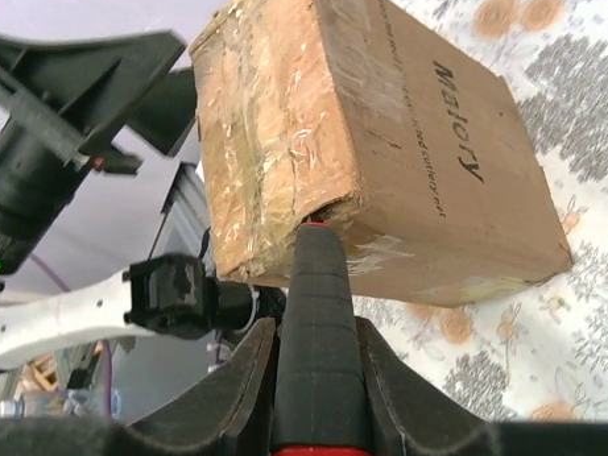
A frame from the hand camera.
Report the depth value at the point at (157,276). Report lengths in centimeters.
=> ~52.9 cm
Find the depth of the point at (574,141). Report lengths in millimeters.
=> ~357 mm
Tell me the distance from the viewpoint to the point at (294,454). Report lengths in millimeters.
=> ~83 mm
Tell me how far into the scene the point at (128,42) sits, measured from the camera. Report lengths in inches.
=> ~11.8 in
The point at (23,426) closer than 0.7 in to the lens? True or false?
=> false
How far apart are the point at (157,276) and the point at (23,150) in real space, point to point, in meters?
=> ~0.220 m
